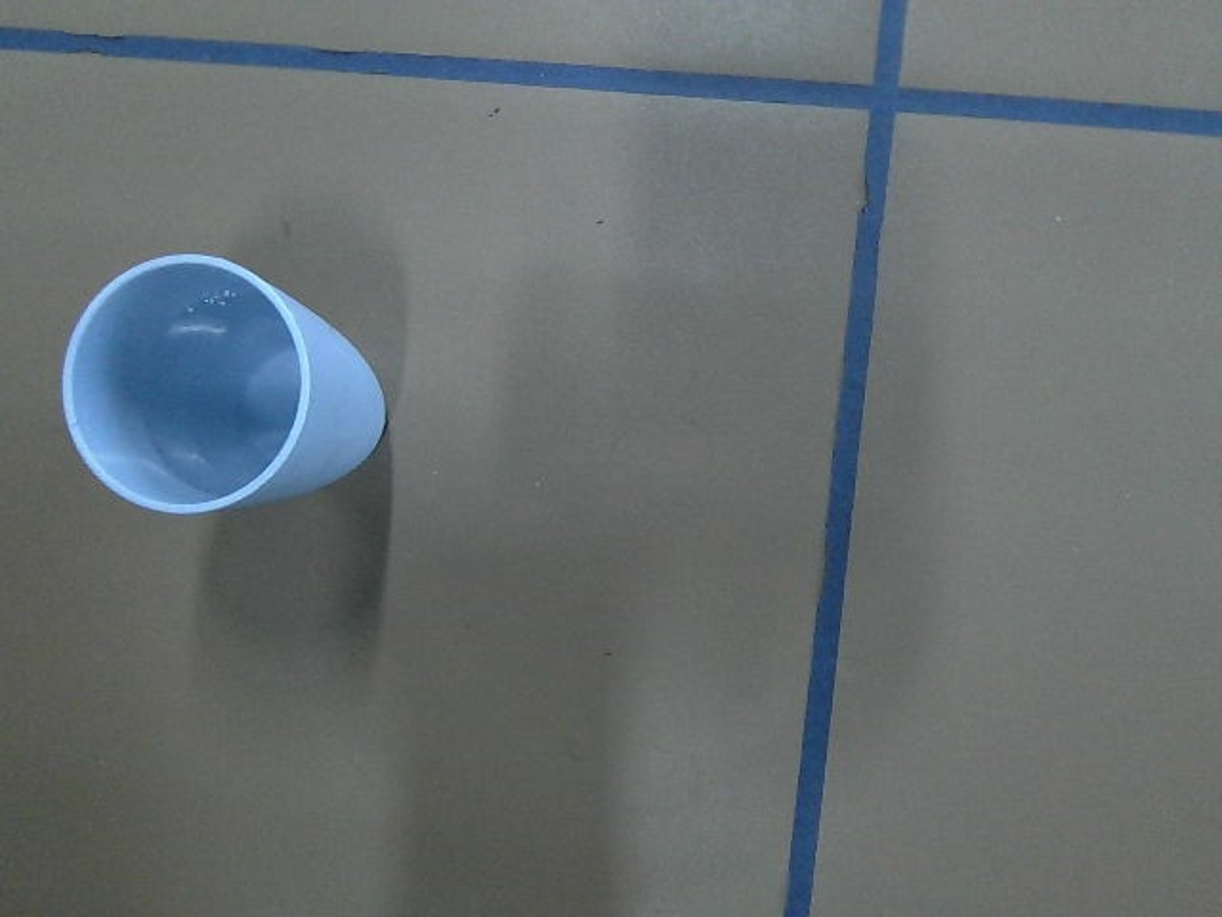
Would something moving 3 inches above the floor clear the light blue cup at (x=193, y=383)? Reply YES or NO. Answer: NO
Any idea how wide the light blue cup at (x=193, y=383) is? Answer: 3.7 inches
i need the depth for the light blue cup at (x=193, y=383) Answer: Its depth is about 12.7 inches.
